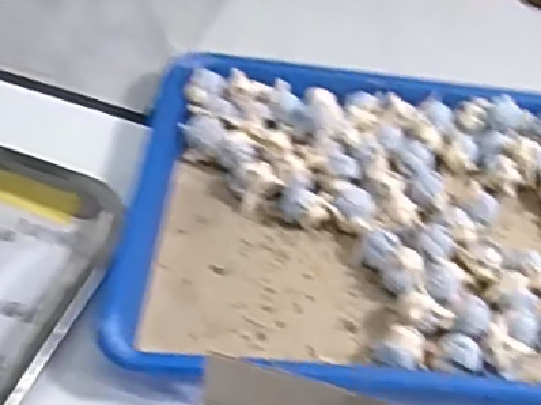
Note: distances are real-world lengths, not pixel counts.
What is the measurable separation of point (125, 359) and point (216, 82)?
20.9cm

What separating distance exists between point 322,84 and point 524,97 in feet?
0.469

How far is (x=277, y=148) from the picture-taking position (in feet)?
1.722

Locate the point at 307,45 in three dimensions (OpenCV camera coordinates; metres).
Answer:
(0.030, -0.123, 0.636)

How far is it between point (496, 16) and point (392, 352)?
0.341 metres

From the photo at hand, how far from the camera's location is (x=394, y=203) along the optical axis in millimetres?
496

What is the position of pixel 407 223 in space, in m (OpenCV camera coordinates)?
(0.084, 0.013, 0.493)

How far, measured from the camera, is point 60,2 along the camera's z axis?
631 millimetres

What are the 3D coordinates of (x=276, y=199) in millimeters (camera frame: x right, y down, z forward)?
(4, -2, 509)

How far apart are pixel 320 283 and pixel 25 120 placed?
23.3 cm

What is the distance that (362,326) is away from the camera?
1.533 feet

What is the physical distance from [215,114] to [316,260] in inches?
4.88

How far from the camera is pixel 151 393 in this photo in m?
0.446

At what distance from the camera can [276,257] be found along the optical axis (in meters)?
0.494

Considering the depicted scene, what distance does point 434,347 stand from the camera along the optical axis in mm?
439

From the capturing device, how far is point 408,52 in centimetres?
63.7

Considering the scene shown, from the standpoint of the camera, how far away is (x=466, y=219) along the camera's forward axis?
1.641ft

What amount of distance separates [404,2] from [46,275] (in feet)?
1.205
